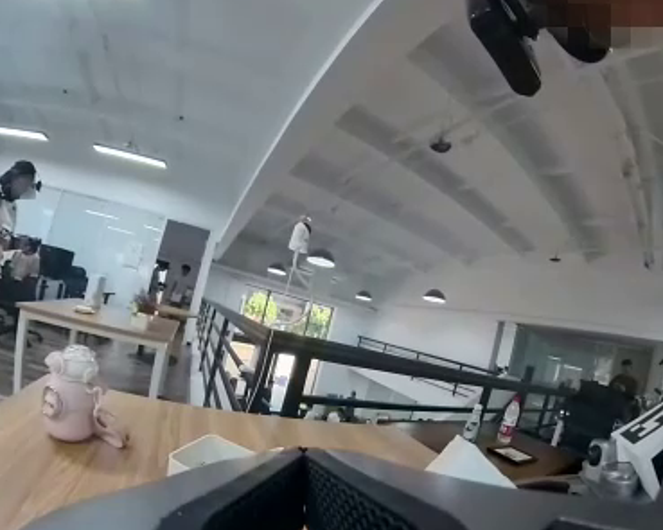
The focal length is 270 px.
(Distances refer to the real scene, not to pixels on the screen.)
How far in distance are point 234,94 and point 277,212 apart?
2810 millimetres

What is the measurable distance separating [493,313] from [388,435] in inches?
227.77

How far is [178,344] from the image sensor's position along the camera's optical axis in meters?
4.432

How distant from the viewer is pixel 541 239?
15.500 ft

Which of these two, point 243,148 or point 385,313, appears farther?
point 385,313

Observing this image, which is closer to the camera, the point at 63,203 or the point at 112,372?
the point at 112,372

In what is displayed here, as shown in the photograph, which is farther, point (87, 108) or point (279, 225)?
point (279, 225)

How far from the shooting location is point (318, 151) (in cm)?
411.4

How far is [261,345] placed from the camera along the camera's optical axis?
0.962 metres

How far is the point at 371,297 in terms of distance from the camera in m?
6.362

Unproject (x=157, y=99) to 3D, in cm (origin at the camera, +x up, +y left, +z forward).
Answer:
(255.6, 245.8, 336.0)

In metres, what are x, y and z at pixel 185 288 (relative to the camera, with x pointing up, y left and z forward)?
(-0.377, 2.753, 4.726)

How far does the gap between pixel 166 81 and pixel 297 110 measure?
304.6 centimetres

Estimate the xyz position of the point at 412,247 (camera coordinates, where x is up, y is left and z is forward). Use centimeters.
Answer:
(44.3, -187.6, 632.5)

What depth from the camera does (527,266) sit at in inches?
213.09

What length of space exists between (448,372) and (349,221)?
4.816 metres

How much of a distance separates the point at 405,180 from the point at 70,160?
5.829 metres

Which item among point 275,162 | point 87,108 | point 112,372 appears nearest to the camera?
point 275,162

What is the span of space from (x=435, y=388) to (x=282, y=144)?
5713 mm

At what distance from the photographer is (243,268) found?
6095mm

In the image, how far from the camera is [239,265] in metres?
6.069

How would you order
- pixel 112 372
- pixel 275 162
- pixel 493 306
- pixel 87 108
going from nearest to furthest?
pixel 275 162 < pixel 112 372 < pixel 87 108 < pixel 493 306

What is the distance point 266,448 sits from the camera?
53.5 centimetres
